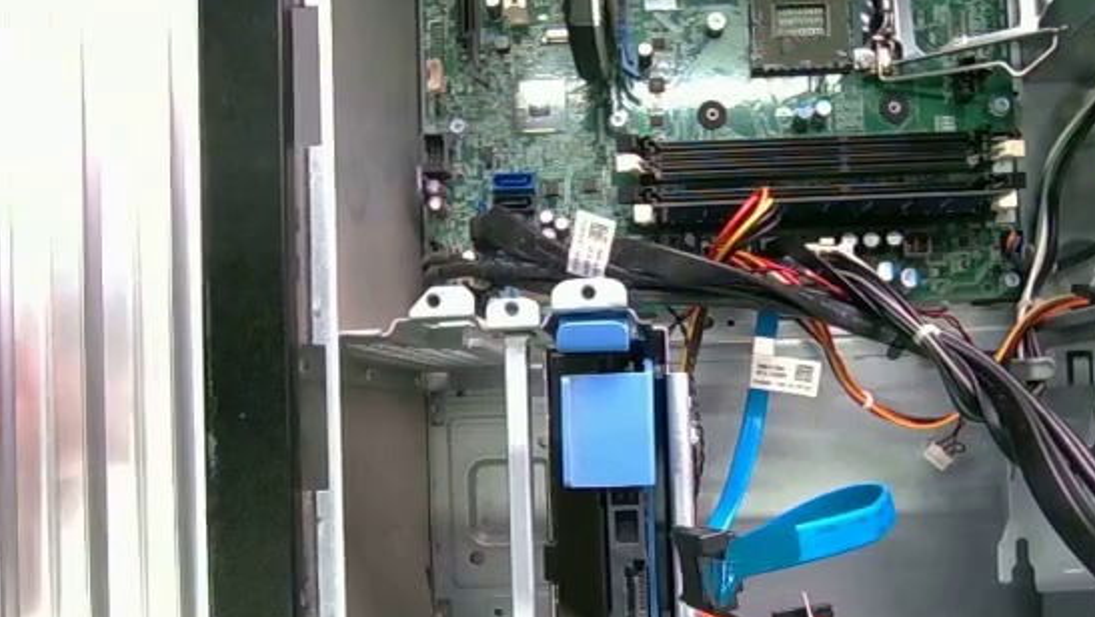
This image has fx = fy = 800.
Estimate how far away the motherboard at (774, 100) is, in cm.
33.0
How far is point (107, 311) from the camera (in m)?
0.35
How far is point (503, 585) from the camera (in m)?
0.34
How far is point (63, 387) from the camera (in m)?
0.35
